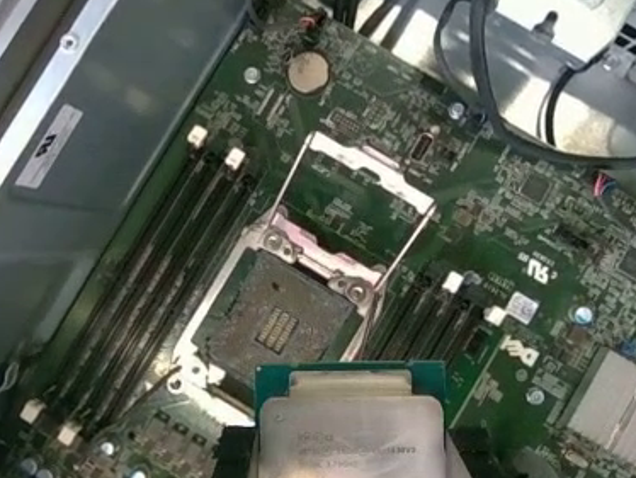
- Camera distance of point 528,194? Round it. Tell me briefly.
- Looks like 0.32 meters.
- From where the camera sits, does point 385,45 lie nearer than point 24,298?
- No
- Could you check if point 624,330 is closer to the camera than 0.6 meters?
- Yes
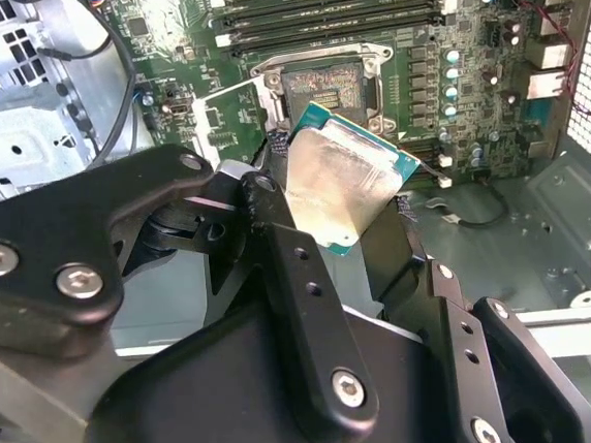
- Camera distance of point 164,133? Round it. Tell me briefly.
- Looks like 0.33 meters.
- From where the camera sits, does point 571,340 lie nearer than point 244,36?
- Yes
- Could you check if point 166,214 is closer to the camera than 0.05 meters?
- No
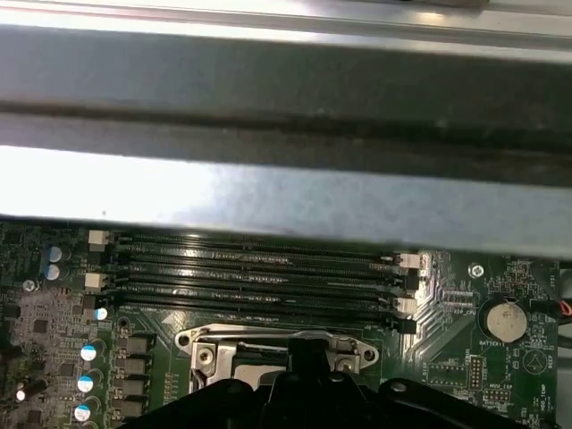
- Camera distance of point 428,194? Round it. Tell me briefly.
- Looks like 0.03 meters.
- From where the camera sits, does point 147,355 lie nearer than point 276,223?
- No
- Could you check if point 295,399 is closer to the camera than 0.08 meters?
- No
